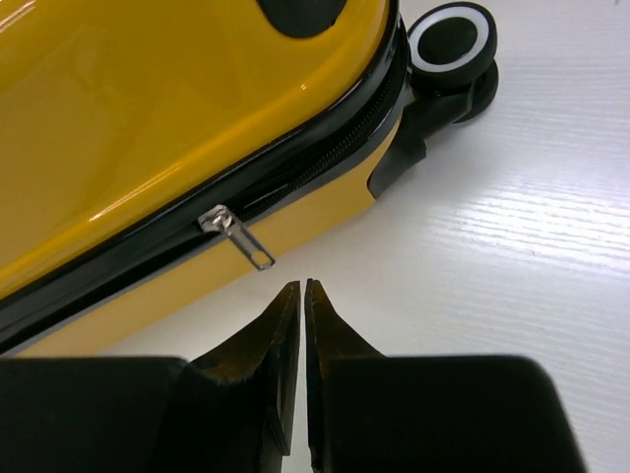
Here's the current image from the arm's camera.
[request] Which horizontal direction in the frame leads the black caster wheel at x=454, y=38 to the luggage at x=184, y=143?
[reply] left
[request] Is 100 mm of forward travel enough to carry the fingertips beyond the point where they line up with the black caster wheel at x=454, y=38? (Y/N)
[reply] N
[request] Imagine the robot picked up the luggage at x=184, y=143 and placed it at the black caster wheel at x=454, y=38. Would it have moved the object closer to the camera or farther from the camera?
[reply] farther
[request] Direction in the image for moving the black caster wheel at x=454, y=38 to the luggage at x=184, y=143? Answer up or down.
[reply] down
